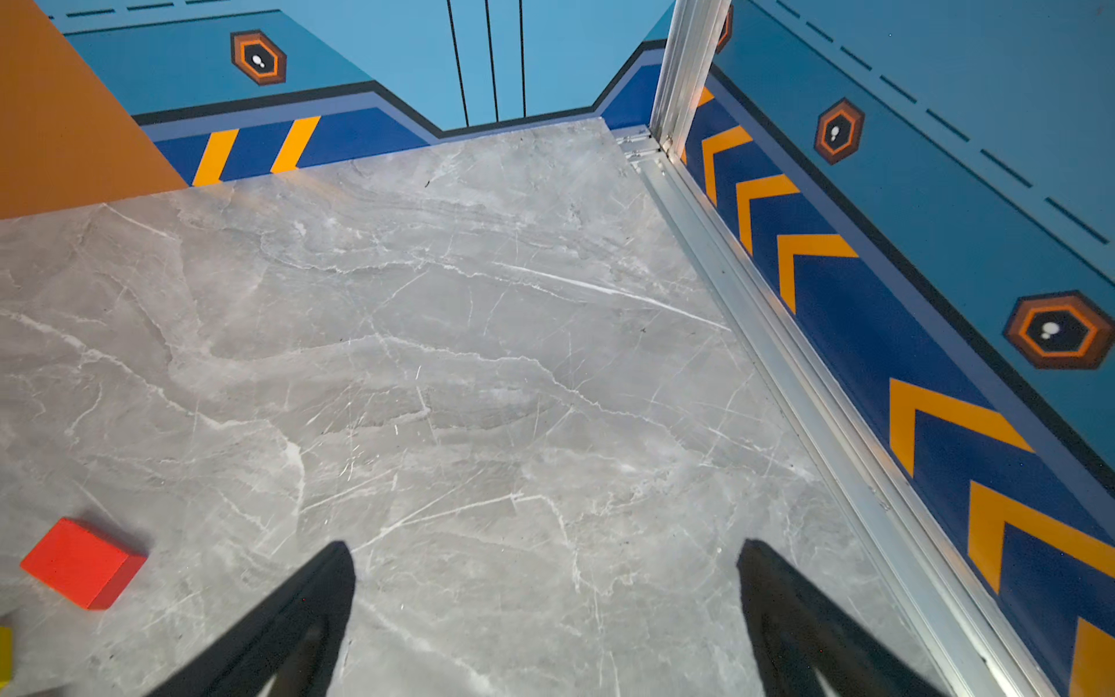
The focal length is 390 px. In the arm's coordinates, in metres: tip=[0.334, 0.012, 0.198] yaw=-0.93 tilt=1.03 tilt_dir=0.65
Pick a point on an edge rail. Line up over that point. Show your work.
Edge rail: at (785, 362)
Where the gripper would land: (545, 588)
Error right in the picture ≈ 0.215 m
Error up in the picture ≈ 0.161 m
Picture right, in the arm's axes = (cos(yaw), sin(yaw)) = (cos(-0.93), sin(-0.93)) = (0.598, -0.802)
Picture up, in the arm's axes = (-sin(yaw), cos(yaw)) = (0.802, 0.598)
Move = error right · picture right + error up · picture up = 0.215 · (0.598, -0.802) + 0.161 · (0.802, 0.598) = (0.258, -0.076) m
Target = tip + move = (0.334, 0.012) + (0.258, -0.076) = (0.592, -0.064) m
Length of the move = √(0.258² + (-0.076)²) = 0.269 m
Already lined up (within 0.02 m)? 0.269 ≥ 0.02, so no
